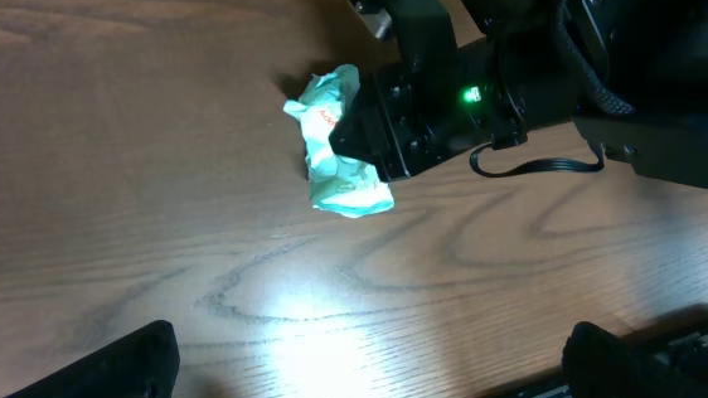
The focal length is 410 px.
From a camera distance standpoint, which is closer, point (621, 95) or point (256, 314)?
point (621, 95)

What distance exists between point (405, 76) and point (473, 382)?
319 millimetres

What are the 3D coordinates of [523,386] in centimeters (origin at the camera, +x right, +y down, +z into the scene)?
(17.8, 19.6, 42.0)

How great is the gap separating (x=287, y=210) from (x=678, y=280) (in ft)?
1.483

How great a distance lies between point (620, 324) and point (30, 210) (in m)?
0.565

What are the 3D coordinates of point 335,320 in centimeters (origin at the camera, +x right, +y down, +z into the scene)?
(-1.6, 10.8, 36.6)

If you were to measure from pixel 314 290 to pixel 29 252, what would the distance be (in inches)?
8.43

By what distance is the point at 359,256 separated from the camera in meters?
0.364

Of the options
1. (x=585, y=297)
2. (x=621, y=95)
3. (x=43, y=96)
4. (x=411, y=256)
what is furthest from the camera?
(x=585, y=297)

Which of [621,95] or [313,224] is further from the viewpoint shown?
[313,224]

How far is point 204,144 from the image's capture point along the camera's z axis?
325 mm

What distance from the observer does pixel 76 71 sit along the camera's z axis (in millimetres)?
300

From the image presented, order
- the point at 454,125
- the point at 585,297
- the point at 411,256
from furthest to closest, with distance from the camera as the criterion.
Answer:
the point at 585,297
the point at 411,256
the point at 454,125

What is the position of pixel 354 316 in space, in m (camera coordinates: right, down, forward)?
(0.001, 0.106, 0.369)

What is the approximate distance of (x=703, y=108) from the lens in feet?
0.395

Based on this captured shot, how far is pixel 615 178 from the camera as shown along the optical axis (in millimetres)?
418

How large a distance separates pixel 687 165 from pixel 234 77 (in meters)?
0.294

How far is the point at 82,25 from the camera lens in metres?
0.298

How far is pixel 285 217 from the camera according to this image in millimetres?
346

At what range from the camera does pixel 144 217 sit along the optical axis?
1.054 ft

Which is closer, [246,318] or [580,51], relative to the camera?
[580,51]

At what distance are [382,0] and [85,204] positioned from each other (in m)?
0.259

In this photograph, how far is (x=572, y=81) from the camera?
0.174 metres
